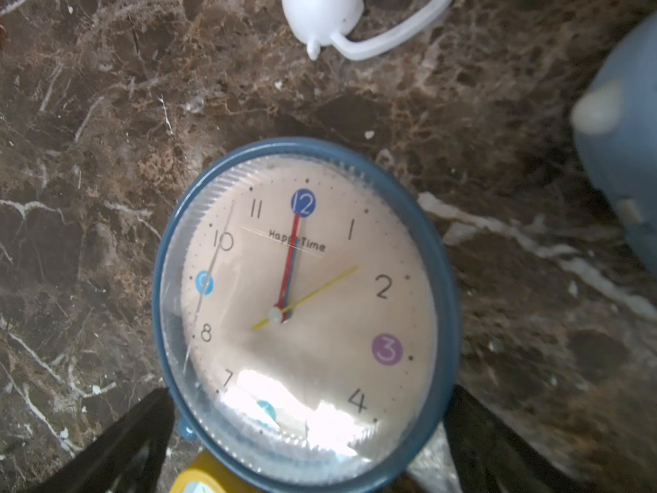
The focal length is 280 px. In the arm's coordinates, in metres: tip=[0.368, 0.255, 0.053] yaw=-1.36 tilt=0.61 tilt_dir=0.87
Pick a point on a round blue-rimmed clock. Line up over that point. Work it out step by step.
Round blue-rimmed clock: pixel (309, 339)
Spot straight below the gripper: (318, 387)
Offset right in the image ~ -0.003 m
Offset up in the image ~ 0.017 m
Image right, in the arm's axes = (cos(yaw), sin(yaw)) = (cos(-1.36), sin(-1.36)) = (0.209, -0.978)
Image up, in the arm's axes = (-sin(yaw), cos(yaw)) = (0.978, 0.209)
Move = offset right * image right + offset up * image up = -0.003 * (0.209, -0.978) + 0.017 * (0.978, 0.209) = (0.016, 0.006) m
New position = tip + move = (0.368, 0.255) + (0.016, 0.006) = (0.384, 0.261) m
Distance to move = sqrt(0.016**2 + 0.006**2) = 0.017 m
Lined up before the move (within 0.02 m)? 0.017 < 0.02, so yes
